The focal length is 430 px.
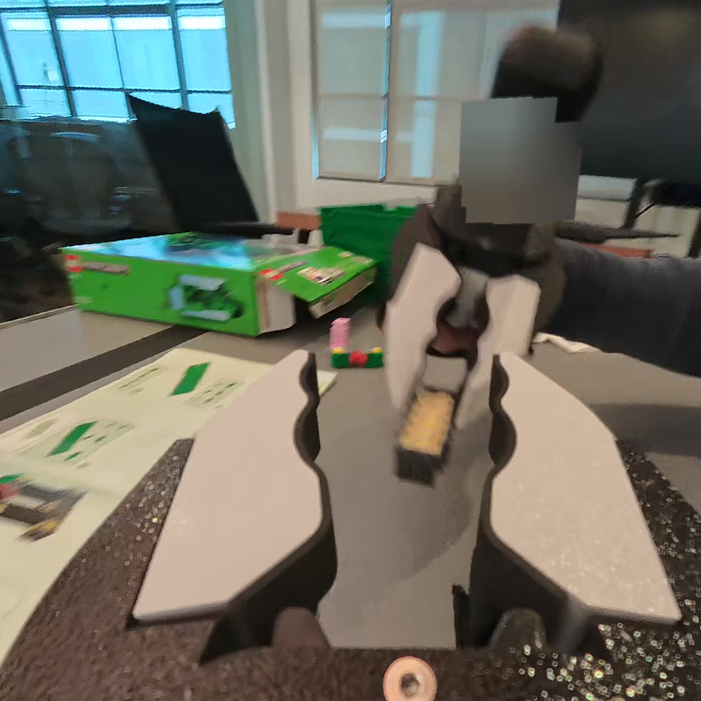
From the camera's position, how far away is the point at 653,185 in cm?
240.8

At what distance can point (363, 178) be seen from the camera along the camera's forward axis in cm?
435.1

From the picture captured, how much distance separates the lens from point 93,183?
11.324 ft

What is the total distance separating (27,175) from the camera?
3.26m

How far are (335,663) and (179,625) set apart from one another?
24 millimetres

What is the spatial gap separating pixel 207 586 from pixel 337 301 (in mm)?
480

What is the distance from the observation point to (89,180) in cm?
343.8

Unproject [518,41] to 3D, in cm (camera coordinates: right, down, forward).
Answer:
(7.1, -12.4, 17.8)

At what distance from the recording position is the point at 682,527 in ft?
0.21

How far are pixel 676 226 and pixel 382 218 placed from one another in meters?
3.62

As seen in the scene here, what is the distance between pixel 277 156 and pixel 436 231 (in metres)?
4.48

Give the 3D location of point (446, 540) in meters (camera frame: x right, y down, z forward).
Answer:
(0.056, 0.107, 0.228)

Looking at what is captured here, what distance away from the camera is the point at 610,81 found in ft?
7.45

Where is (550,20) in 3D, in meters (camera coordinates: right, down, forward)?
(1.601, -2.531, 3.396)

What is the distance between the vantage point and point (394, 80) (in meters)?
4.02

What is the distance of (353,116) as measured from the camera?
4263mm
